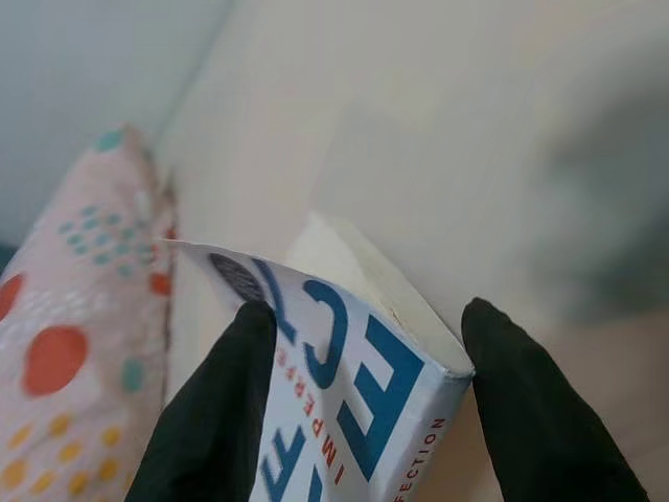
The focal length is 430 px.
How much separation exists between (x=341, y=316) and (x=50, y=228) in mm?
476

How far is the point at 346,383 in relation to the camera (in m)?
0.117

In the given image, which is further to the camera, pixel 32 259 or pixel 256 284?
pixel 32 259

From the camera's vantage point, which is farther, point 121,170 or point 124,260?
point 121,170

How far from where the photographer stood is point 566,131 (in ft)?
0.433

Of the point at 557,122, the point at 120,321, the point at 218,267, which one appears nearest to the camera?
the point at 557,122

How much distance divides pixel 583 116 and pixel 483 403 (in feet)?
0.310

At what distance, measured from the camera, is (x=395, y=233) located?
178mm

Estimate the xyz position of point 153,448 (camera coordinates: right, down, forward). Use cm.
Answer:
(-2.8, 3.0, 6.3)

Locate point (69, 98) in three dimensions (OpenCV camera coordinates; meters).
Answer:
(-0.511, -0.287, 0.810)

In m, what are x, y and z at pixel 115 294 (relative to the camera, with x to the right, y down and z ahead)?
(-0.215, 0.043, 0.412)

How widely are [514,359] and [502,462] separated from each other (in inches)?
0.73

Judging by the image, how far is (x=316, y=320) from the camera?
13.3 centimetres

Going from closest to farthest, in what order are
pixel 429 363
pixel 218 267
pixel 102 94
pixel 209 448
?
pixel 209 448 → pixel 429 363 → pixel 218 267 → pixel 102 94

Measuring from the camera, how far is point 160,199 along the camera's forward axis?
0.562 m

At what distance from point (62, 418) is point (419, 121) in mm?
327

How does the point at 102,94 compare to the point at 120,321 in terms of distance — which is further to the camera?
the point at 102,94

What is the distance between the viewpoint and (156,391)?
0.379 metres

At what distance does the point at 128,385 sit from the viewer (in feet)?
1.173

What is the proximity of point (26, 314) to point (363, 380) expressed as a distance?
1.313 ft

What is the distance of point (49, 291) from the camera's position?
39.9cm

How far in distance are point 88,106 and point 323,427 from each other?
0.902 m

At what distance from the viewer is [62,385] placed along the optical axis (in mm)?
334
